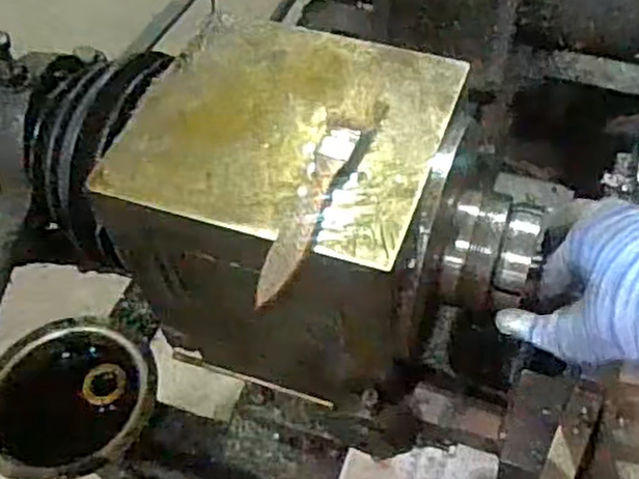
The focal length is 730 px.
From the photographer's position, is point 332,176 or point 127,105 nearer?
point 332,176

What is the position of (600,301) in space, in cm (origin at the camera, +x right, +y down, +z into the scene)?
(13.3, 2.9, 33.4)

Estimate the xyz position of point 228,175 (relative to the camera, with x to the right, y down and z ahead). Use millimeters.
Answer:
(-47, -34, 397)

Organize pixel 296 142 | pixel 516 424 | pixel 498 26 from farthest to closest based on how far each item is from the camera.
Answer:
pixel 498 26, pixel 516 424, pixel 296 142

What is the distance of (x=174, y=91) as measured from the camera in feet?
1.424

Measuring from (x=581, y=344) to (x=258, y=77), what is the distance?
0.237 meters

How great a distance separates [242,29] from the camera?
46.0 centimetres

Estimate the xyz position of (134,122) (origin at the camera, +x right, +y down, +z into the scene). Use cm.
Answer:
(-10.3, -6.7, 42.6)

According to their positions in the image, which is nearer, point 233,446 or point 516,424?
point 516,424

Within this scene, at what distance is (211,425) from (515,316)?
34.6 cm

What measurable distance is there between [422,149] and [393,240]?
0.063 meters

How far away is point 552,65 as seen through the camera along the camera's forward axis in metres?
0.855

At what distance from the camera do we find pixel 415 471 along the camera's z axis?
1.843ft

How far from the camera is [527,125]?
122.4 centimetres

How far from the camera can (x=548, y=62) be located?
85.7 cm

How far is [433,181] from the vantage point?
379 millimetres

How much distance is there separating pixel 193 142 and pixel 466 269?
0.169 meters

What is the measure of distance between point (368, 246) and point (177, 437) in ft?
1.135

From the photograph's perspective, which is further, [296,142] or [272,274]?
[296,142]

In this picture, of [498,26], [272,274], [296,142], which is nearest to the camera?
[272,274]

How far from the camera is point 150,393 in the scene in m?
0.608

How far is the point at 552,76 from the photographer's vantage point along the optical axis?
2.819ft

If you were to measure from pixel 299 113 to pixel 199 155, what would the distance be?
60mm
